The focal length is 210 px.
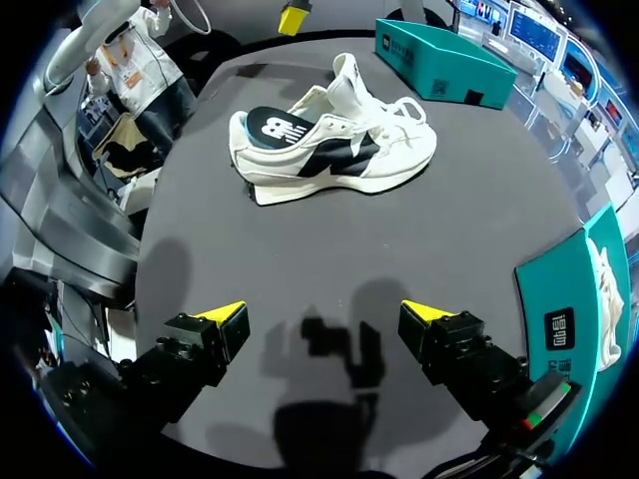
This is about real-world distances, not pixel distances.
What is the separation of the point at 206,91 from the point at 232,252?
24.61 inches

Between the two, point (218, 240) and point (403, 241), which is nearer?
point (403, 241)

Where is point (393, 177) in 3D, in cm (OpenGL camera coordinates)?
(9.3, 7.0, -26.5)

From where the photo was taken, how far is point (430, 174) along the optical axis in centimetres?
29.2

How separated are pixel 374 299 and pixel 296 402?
155 millimetres

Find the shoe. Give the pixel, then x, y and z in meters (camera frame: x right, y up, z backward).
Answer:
(334, 150), at (0.012, 0.089, -0.226)

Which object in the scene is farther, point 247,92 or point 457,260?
point 247,92

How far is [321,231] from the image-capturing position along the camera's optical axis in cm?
26.8

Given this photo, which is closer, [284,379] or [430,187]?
[284,379]

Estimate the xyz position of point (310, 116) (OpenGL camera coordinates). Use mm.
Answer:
(-18, 149, -250)

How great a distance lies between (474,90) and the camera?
334 mm

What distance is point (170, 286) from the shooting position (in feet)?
0.820

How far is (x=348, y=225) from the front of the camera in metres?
0.269

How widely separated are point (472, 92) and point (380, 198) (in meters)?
0.416

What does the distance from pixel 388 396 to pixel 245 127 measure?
34.5 centimetres

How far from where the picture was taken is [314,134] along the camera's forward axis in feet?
0.667

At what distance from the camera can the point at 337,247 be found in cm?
25.7

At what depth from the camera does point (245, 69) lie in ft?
1.832
